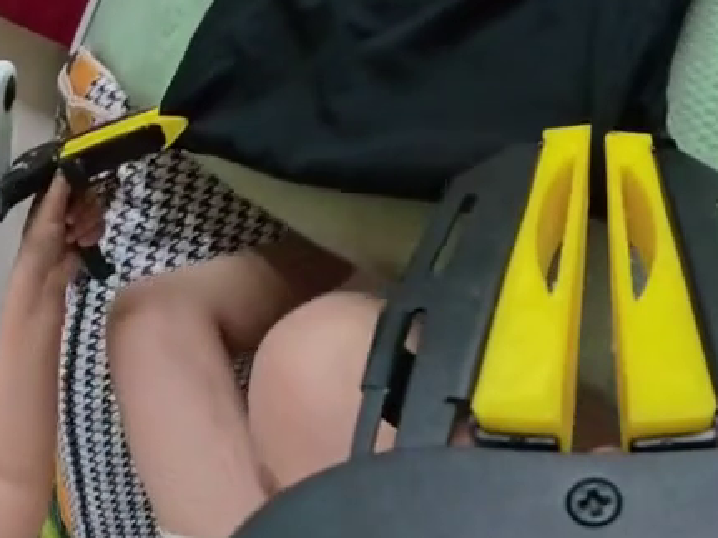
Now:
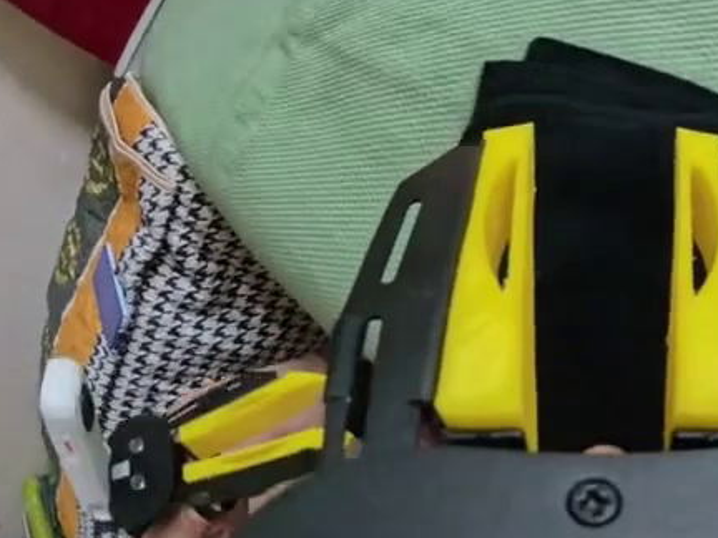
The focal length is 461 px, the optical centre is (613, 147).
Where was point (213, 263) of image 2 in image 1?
[158, 192]
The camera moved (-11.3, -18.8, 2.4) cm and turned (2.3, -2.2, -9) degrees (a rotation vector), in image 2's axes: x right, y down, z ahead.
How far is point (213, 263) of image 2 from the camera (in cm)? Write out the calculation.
In image 1: (158, 192)
Lens distortion: too large to triangulate
Depth by eye: about 51.6 cm
